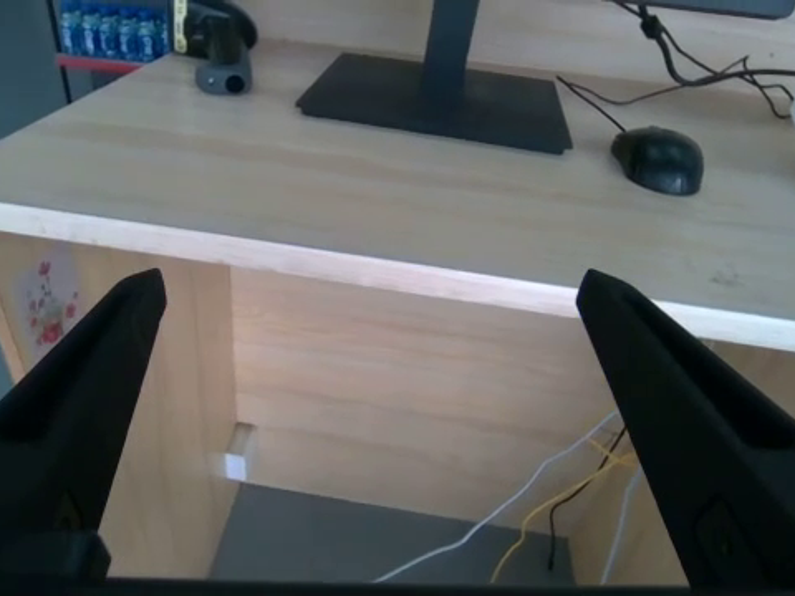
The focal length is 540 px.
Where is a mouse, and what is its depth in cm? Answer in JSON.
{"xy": [658, 154], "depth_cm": 36.8}
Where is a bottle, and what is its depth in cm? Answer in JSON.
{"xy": [131, 32], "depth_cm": 118.3}
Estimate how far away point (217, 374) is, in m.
0.821
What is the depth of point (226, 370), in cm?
86.0
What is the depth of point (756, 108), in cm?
52.6
